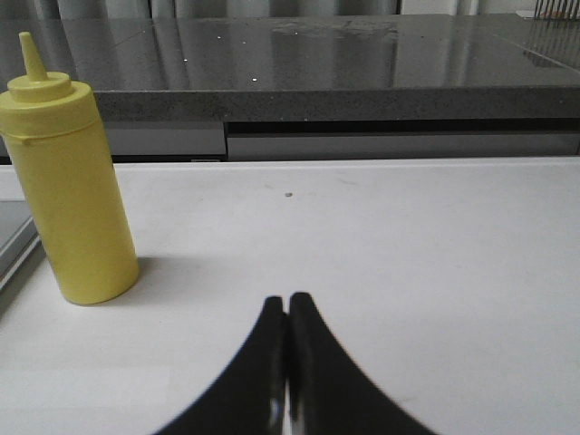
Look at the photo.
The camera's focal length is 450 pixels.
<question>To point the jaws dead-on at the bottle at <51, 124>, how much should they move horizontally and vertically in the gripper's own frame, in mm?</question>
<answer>left: 151 millimeters, up: 21 millimeters</answer>
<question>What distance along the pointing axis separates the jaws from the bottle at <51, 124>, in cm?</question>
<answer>roughly 18.0 centimeters</answer>
